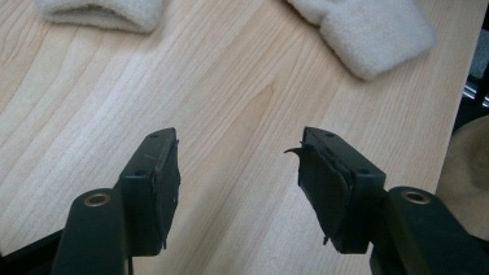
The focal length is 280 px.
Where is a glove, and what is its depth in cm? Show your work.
Pixel: (131, 16)
Edge pixels: (44, 16), (158, 16)
Span in the image = 158 − 44 = 114 px
True span ≈ 7.0 cm
Distance from the camera = focal length × true span ÷ span in the image = 280 × 7.0 ÷ 114 = 17.2 cm
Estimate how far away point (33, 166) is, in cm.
14.5
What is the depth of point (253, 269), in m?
0.143
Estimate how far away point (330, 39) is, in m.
0.188
